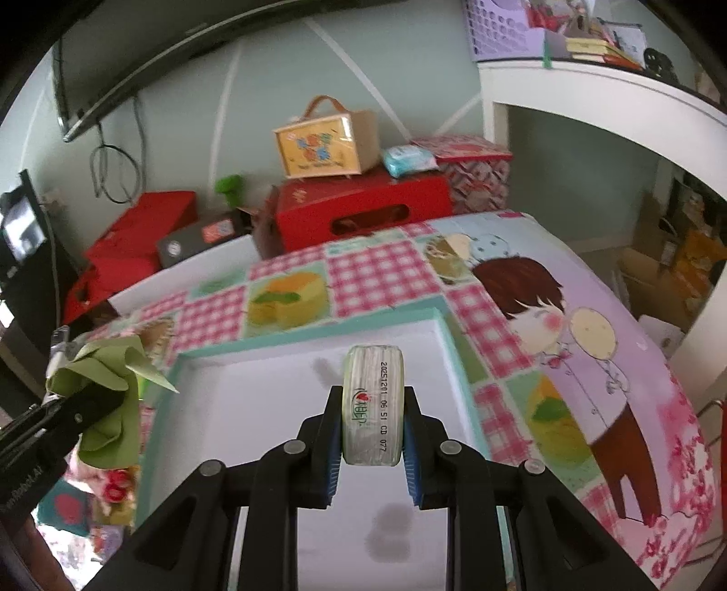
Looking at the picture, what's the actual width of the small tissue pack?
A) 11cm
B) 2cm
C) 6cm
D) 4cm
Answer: B)
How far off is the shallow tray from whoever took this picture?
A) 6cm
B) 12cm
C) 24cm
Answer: C)
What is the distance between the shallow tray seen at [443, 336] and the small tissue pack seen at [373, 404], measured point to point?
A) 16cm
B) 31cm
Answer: A)
